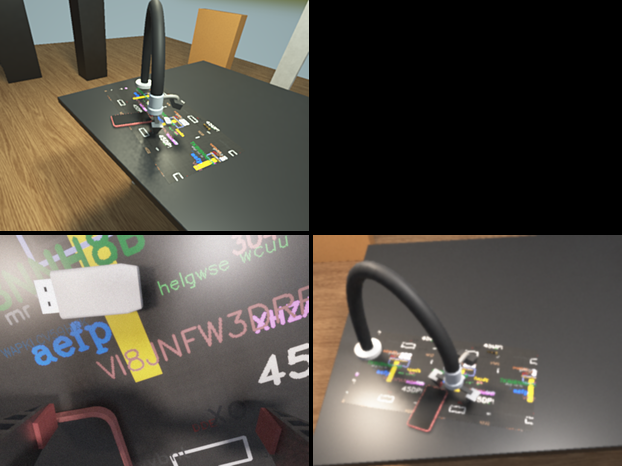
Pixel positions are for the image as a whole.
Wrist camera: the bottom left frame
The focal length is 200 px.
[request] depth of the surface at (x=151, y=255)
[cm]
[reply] 8.7
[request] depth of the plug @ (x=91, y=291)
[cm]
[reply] 8.3
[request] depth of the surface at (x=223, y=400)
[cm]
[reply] 11.1
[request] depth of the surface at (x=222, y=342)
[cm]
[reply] 10.0
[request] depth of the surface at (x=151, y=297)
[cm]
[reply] 9.3
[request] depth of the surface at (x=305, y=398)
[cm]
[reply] 10.9
